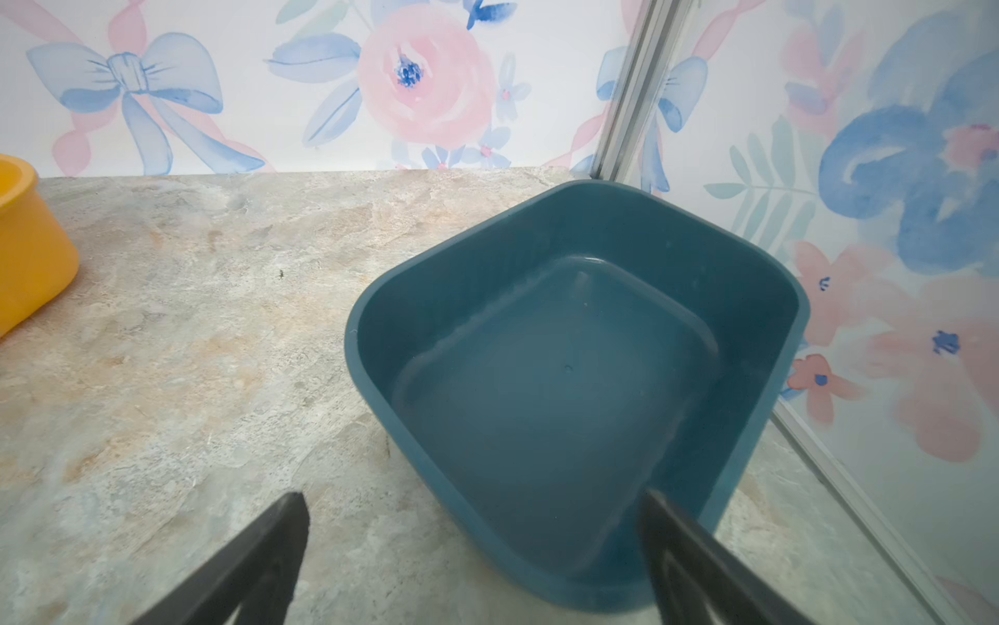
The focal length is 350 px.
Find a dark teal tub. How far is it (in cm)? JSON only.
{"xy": [570, 354], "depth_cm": 23.8}
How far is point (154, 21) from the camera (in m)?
0.301
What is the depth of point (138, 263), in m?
0.264
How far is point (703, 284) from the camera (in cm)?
25.2
